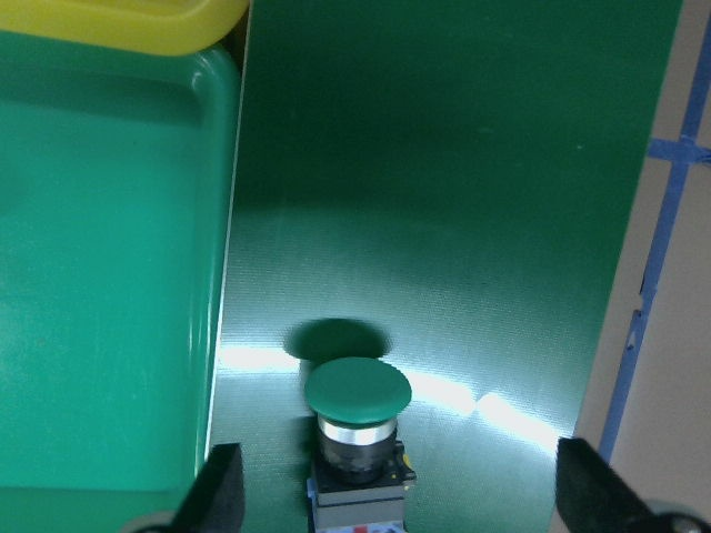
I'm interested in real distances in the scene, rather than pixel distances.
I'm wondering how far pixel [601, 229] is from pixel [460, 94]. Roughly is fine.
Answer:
approx. 75 millimeters
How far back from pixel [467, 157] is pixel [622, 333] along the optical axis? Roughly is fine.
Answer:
approx. 110 millimeters
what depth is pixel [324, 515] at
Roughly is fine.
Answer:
approx. 192 millimeters
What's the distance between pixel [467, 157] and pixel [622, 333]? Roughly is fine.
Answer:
approx. 175 millimeters
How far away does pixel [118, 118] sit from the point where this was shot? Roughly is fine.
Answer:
approx. 231 millimeters
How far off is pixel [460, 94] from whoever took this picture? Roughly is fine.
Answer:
approx. 180 millimeters
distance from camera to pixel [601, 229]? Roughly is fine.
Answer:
approx. 196 millimeters
